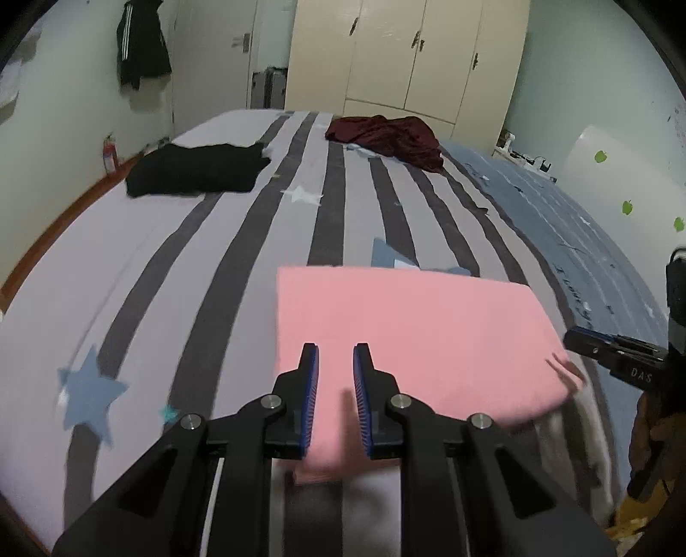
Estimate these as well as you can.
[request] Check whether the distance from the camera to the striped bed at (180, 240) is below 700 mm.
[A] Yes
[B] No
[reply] A
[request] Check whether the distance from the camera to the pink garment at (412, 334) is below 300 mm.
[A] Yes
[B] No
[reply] A
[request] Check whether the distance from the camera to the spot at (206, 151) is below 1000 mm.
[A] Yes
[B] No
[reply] A
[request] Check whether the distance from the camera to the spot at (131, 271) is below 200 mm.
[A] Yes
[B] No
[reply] B
